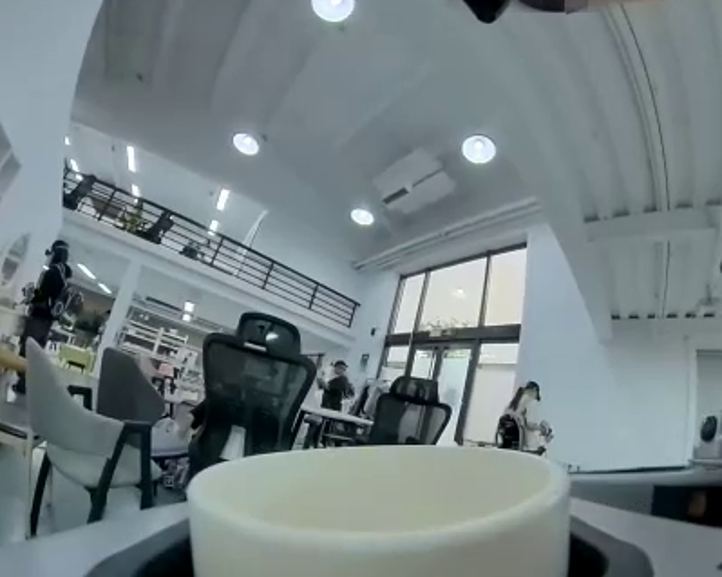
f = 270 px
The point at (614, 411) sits 2.30 meters from the camera.
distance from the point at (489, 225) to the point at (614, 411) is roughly 3.80 meters
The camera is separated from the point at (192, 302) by 5.83 meters.
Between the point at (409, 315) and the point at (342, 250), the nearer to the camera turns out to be the point at (409, 315).
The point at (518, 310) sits 4.27 meters from the camera.
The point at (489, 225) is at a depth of 5.00 meters.
